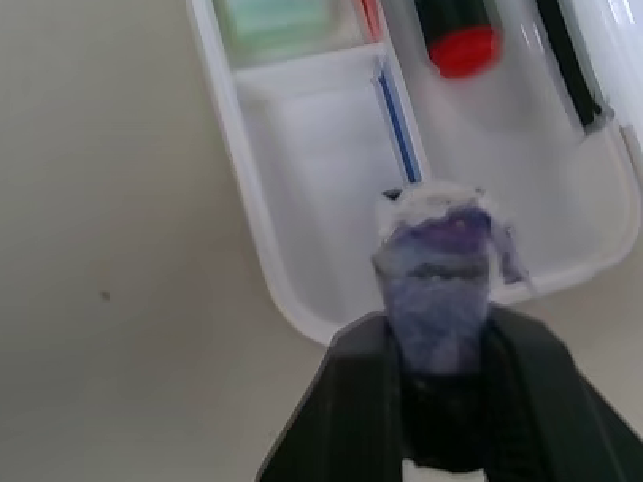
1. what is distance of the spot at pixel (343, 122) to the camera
16.3cm
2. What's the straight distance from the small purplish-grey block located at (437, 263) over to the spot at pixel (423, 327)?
0.9cm
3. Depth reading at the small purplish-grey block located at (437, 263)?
8.3cm
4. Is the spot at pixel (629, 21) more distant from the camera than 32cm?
no
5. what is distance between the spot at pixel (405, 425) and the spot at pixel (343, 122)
9.7cm
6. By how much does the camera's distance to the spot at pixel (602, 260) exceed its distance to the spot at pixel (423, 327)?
6.9cm
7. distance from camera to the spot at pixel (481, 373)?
8.1cm
